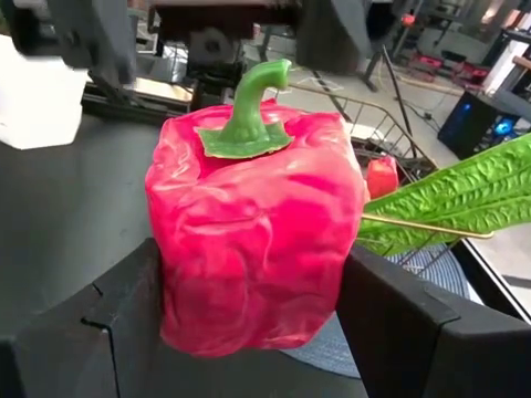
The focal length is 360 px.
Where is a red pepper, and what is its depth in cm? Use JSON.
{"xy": [254, 217], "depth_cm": 8.3}
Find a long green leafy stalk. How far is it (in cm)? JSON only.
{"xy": [510, 187], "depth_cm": 26.6}
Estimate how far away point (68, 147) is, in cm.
46.7
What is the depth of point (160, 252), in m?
0.092
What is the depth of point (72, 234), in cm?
35.2
